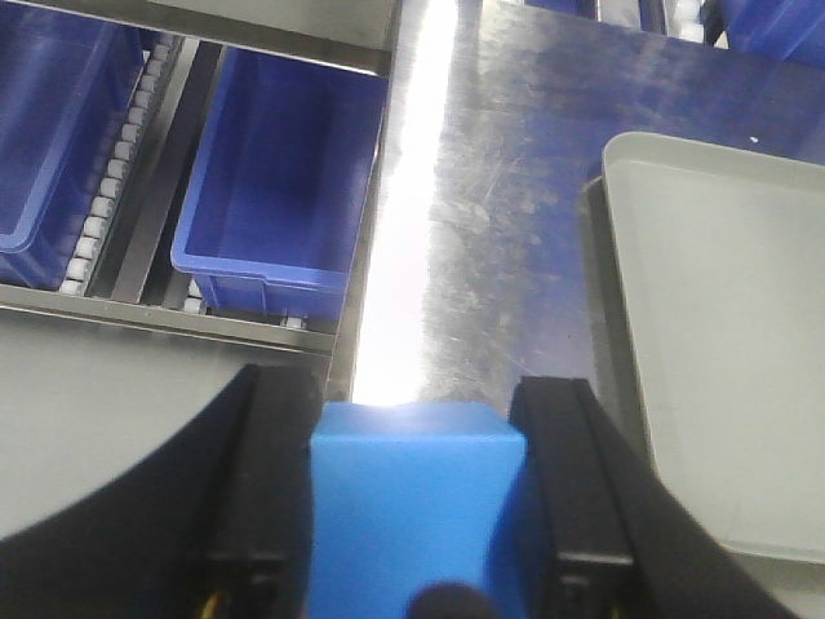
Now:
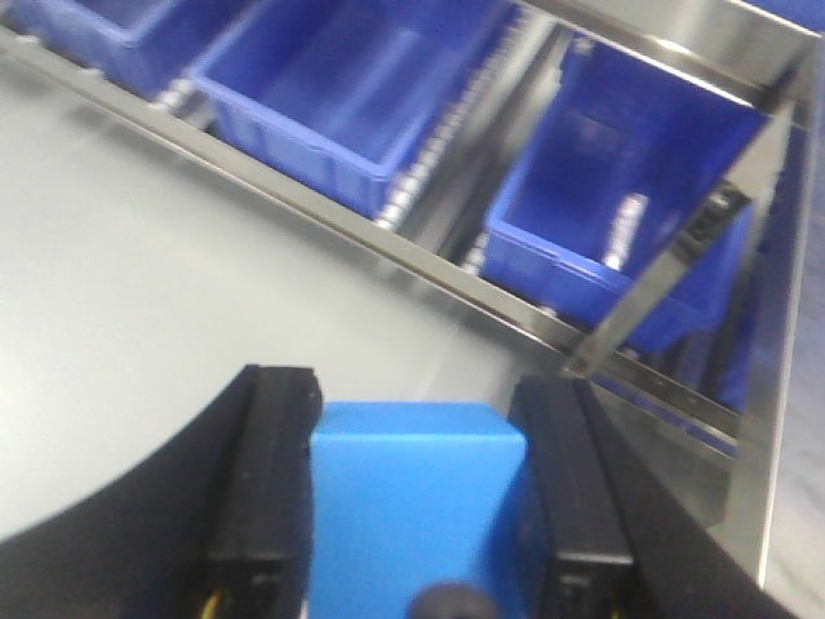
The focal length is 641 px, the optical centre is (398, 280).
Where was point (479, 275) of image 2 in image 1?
[204, 312]
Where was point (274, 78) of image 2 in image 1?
out of view
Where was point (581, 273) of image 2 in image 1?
[297, 285]
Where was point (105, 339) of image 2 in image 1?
out of view
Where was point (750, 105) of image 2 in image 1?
[370, 72]
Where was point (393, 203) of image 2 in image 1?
[74, 258]
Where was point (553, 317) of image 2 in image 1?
[301, 330]
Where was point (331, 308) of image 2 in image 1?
[59, 392]
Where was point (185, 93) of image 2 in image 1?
out of view
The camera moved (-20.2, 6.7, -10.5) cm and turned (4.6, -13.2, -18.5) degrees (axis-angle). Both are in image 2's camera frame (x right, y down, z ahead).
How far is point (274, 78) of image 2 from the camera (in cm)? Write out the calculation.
Same point in image 1: out of view, so can't triangulate
Depth by eye ~ 111.2 cm
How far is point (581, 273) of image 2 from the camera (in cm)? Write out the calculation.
Same point in image 1: (297, 285)
Lens distortion: small
Corrected for the turn = (297, 285) rotated by (-4.6, 13.2, 18.5) degrees = (438, 327)
Disparity in x = 438 - 581 = -143 px
Pixels from centre = 438 - 398 = 40 px
Depth = (focal length * move right - pixels from centre * move ahead) / disparity = (641 * (-20.2) - 40 * (-10.5)) / (-143) = (-12948.2 - (-420)) / (-143) = -12528.2 / (-143) = 87.6 cm
